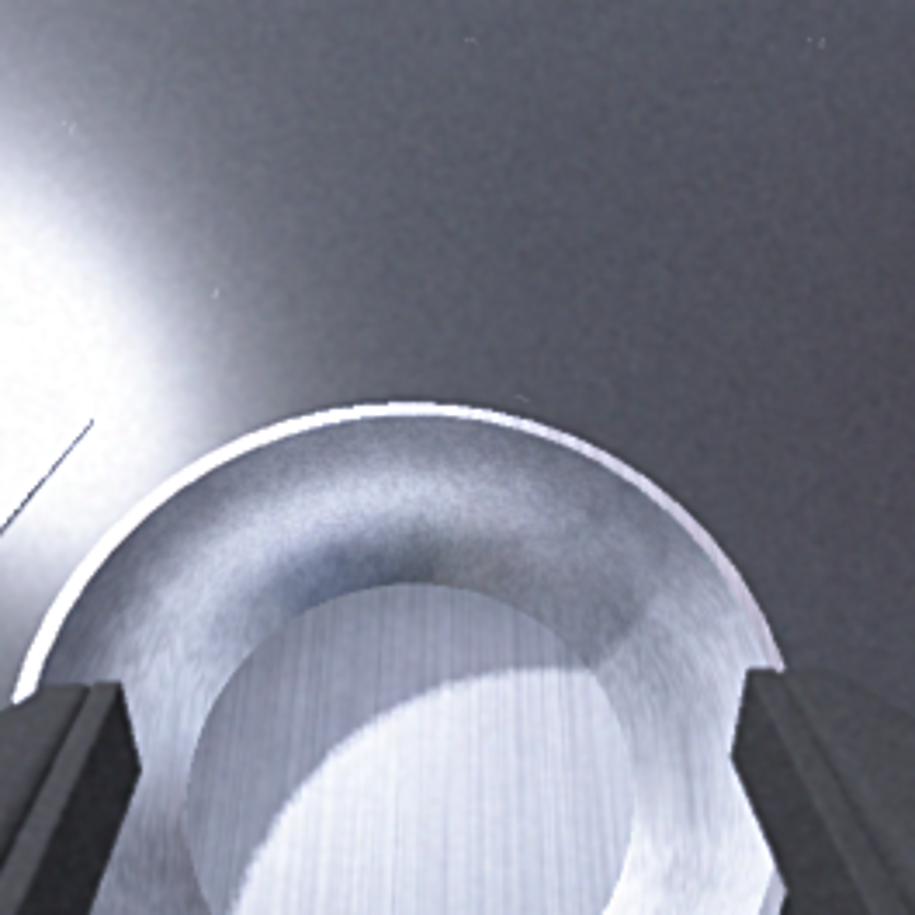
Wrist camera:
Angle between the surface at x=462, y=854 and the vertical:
90°
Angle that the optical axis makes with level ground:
53°
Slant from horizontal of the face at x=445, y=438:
86°
